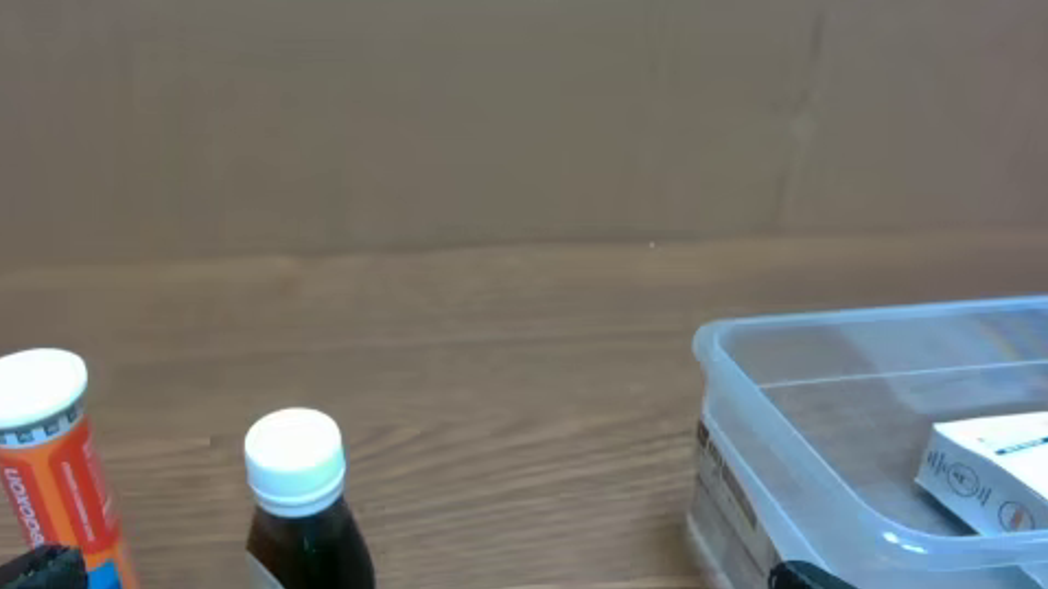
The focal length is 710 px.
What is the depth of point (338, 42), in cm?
53.5
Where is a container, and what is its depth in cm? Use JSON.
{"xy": [836, 386], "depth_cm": 31.7}
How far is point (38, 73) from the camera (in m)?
0.525
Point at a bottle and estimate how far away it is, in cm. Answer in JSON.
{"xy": [305, 550], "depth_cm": 21.9}
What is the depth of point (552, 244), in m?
0.623
